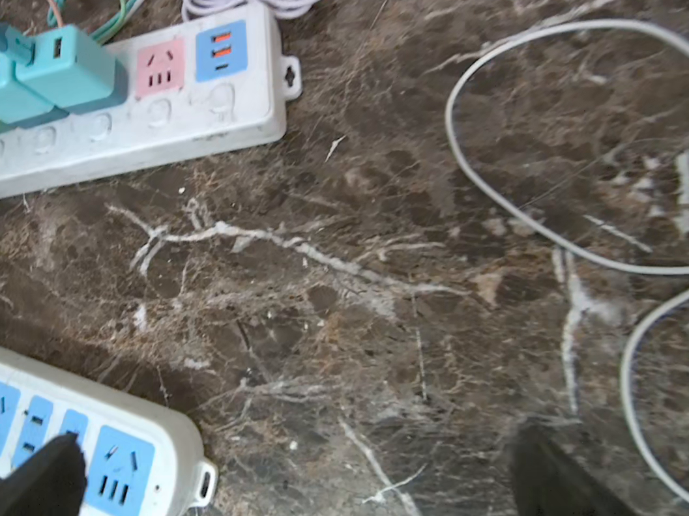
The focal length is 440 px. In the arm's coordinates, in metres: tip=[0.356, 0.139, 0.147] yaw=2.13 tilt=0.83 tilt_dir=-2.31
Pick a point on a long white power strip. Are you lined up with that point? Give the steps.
Long white power strip: at (204, 105)
Spot straight below the gripper: (375, 407)
Error right in the picture: about -0.087 m
Error up in the picture: about 0.153 m
Picture right, in the arm's axes = (cos(yaw), sin(yaw)) = (cos(2.13), sin(2.13)) = (-0.531, 0.848)
Picture up, in the arm's axes = (-sin(yaw), cos(yaw)) = (-0.848, -0.531)
Move = error right * picture right + error up * picture up = -0.087 * (-0.531, 0.848) + 0.153 * (-0.848, -0.531) = (-0.084, -0.155) m
New position = tip + move = (0.356, 0.139) + (-0.084, -0.155) = (0.272, -0.016) m
Length of the move = sqrt((-0.084)^2 + (-0.155)^2) = 0.176 m
Lined up (within 0.02 m)? 0.176 >= 0.02, so no
